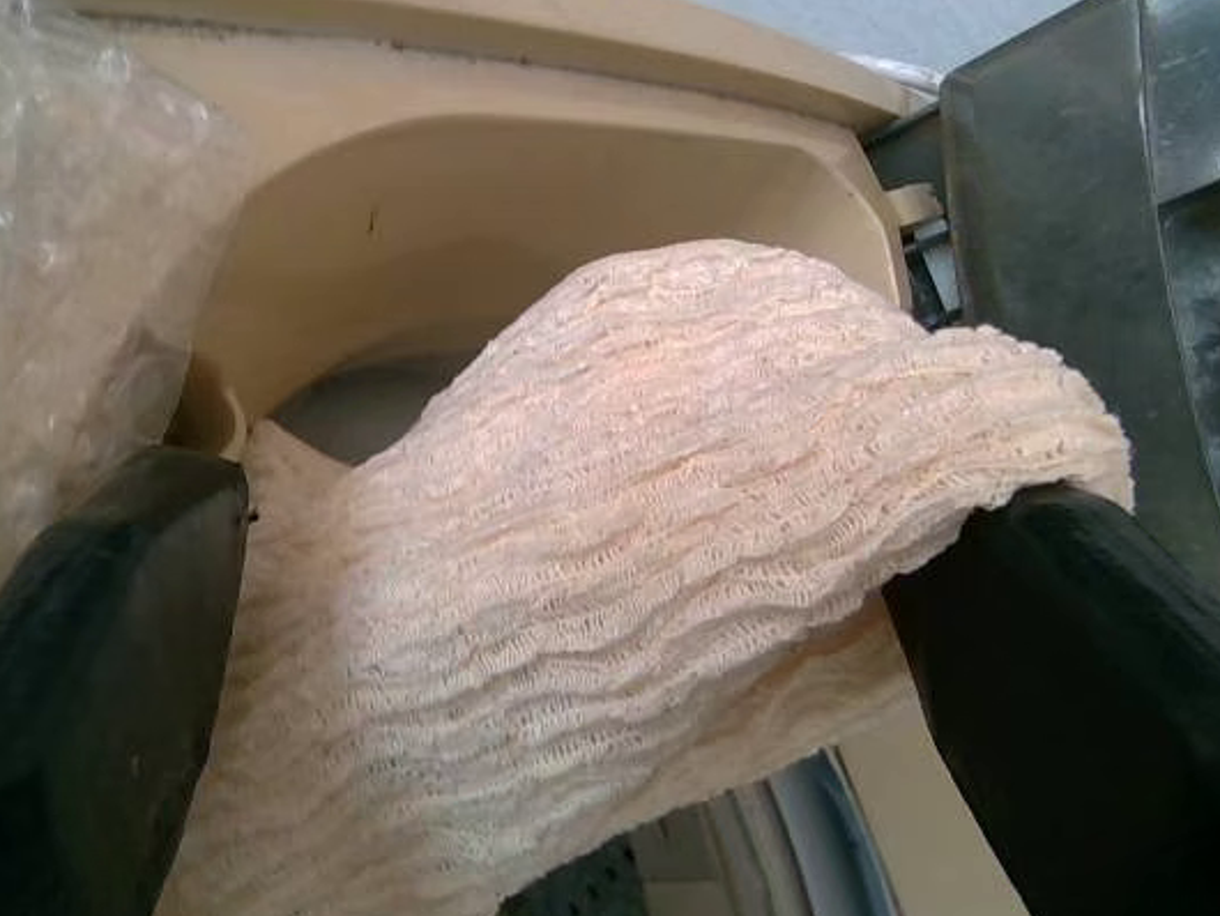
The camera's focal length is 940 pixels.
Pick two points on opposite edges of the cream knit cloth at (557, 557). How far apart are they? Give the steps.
True span ~ 5.3 cm
Edge pixels: (459, 376), (689, 801)
Apparent span = sqrt((689 - 459)**2 + (801 - 376)**2) = 483 px
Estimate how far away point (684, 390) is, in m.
0.091
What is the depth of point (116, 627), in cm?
6.3
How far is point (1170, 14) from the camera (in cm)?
21.7
